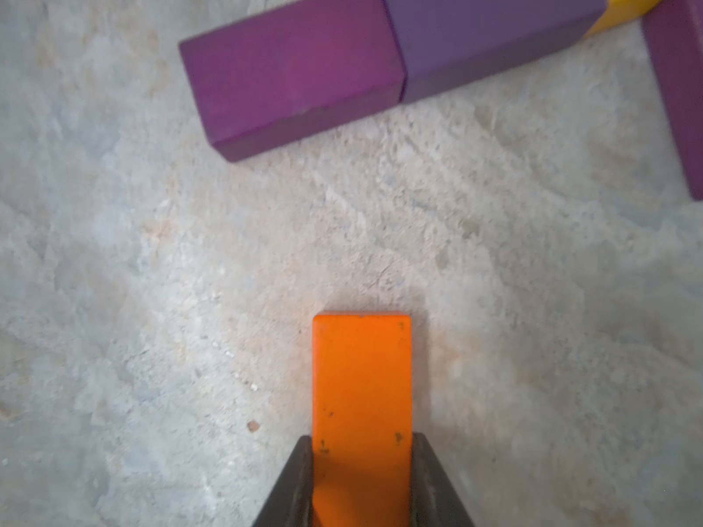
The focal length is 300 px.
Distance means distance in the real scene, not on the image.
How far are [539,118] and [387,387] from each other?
100 millimetres

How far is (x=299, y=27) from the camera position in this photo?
0.091 metres

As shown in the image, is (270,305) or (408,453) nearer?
(408,453)

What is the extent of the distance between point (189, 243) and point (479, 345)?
0.346ft

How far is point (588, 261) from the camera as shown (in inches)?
3.99

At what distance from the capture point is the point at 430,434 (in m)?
0.099

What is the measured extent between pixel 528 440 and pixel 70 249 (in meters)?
0.171

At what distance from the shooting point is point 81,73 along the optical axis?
0.357 ft

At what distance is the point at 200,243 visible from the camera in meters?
0.103

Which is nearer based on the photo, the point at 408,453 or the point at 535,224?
the point at 408,453

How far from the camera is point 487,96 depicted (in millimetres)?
105

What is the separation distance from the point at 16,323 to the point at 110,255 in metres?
0.039

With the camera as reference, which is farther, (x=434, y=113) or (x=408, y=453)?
(x=434, y=113)

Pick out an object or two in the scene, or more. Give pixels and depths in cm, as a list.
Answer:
- orange block [360,373]: 8.2 cm

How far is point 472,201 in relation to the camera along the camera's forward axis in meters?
0.103

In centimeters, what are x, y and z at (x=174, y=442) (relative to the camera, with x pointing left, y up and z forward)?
(6.1, -5.8, 10.1)

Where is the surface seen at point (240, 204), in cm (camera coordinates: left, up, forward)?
(3.8, 1.8, 10.3)

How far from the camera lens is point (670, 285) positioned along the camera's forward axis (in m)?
0.101
